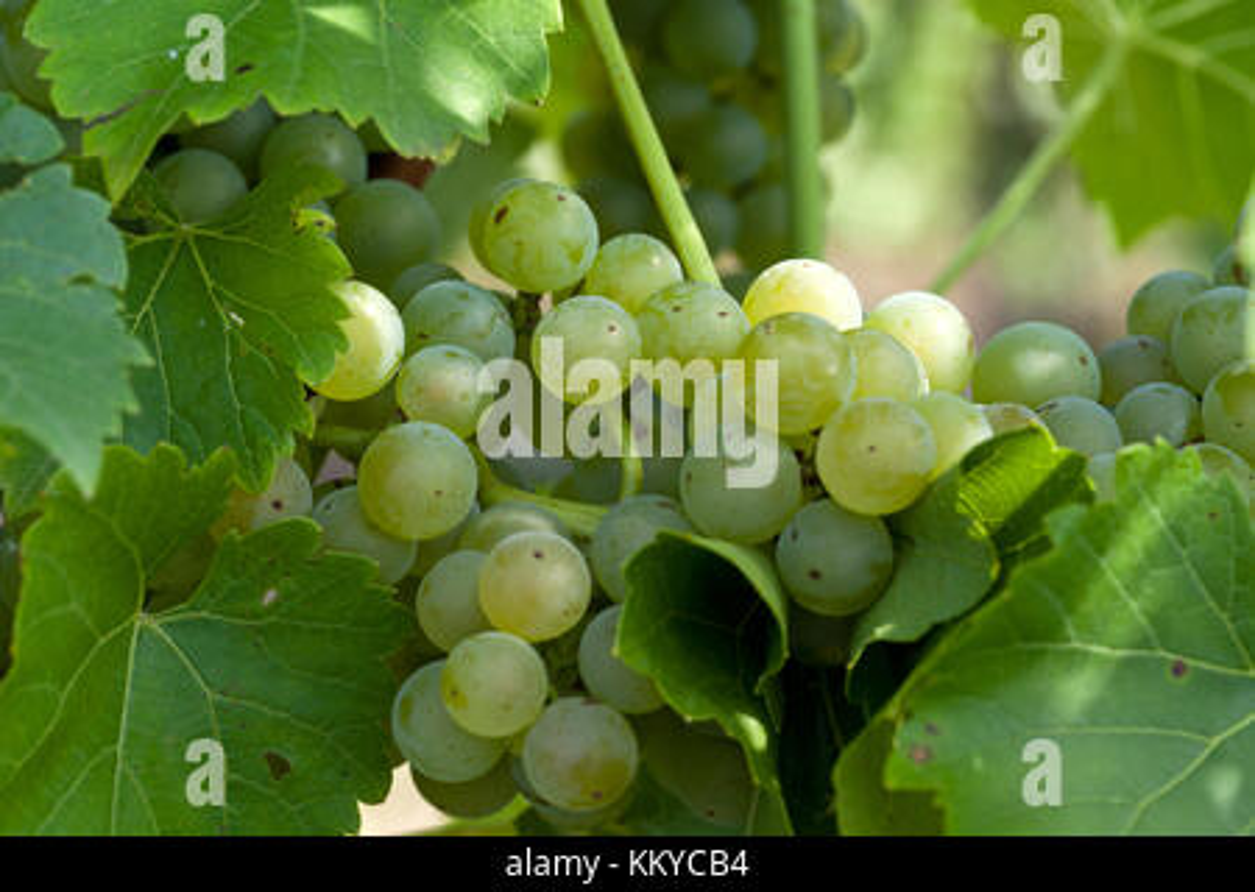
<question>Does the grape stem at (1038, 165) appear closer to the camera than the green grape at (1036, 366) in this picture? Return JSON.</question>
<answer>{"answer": false}</answer>
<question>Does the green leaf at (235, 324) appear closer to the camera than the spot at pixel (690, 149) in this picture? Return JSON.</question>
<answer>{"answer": true}</answer>
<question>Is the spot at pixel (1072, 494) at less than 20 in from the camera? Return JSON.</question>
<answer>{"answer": true}</answer>
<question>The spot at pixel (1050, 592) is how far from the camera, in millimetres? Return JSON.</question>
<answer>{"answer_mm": 230}</answer>
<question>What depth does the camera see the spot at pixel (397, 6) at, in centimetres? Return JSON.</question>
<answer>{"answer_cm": 27.2}</answer>
